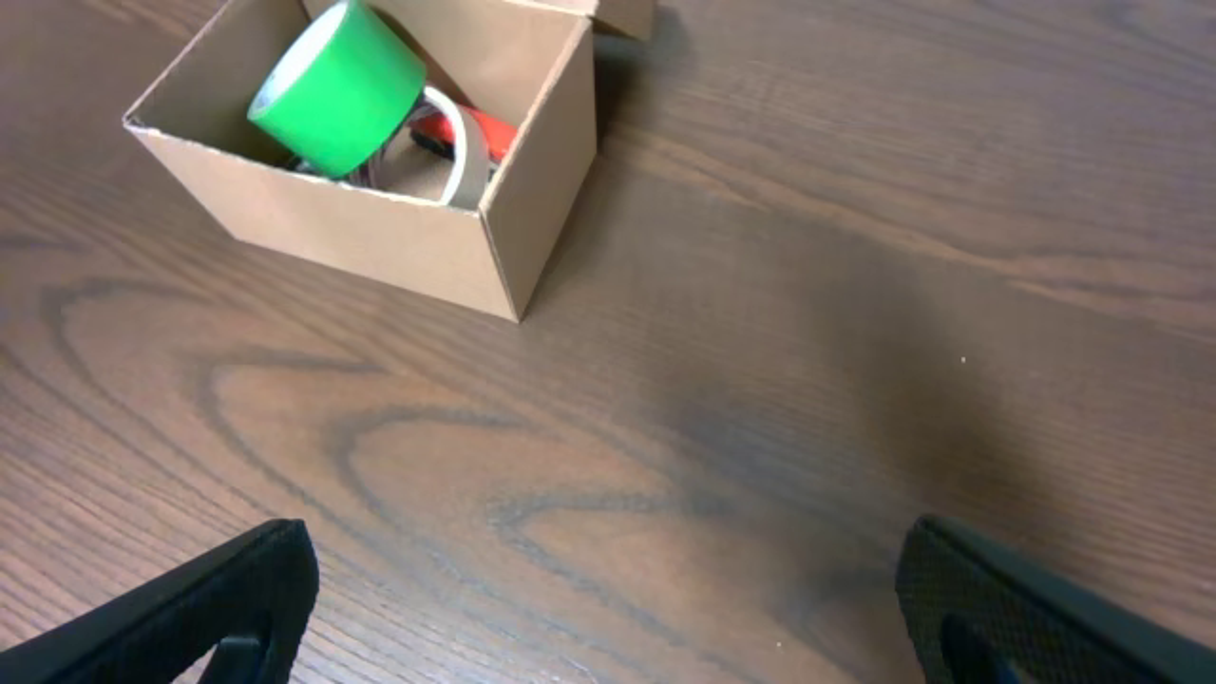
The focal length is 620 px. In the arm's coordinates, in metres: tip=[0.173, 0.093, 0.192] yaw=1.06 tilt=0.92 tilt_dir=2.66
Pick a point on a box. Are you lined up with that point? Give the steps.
Box: at (504, 48)
Going straight down, the gripper lands at: (621, 634)
Error right in the image ≈ -0.064 m
Error up in the image ≈ 0.305 m
Image right, in the arm's axes = (cos(yaw), sin(yaw)) = (cos(1.06), sin(1.06)) = (0.489, 0.872)
Image up, in the arm's axes = (-sin(yaw), cos(yaw)) = (-0.872, 0.489)
Move = error right × image right + error up × image up = -0.064 × (0.489, 0.872) + 0.305 × (-0.872, 0.489) = (-0.297, 0.093) m
Goal = tip + move = (0.173, 0.093) + (-0.297, 0.093) = (-0.124, 0.186) m
Length of the move = √((-0.297)² + 0.093²) = 0.311 m
Lined up (within 0.02 m)? 0.311 ≥ 0.02, so no
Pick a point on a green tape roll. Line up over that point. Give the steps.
Green tape roll: at (335, 97)
Going straight down, the gripper lands at: (621, 634)
Error right in the image ≈ -0.143 m
Error up in the image ≈ 0.242 m
Image right, in the arm's axes = (cos(yaw), sin(yaw)) = (cos(1.06), sin(1.06)) = (0.489, 0.872)
Image up, in the arm's axes = (-sin(yaw), cos(yaw)) = (-0.872, 0.489)
Move = error right × image right + error up × image up = -0.143 × (0.489, 0.872) + 0.242 × (-0.872, 0.489) = (-0.281, -0.006) m
Goal = tip + move = (0.173, 0.093) + (-0.281, -0.006) = (-0.108, 0.087) m
Length of the move = √((-0.281)² + (-0.006)²) = 0.281 m
Lined up to begin with (within 0.02 m)? 0.281 ≥ 0.02, so no
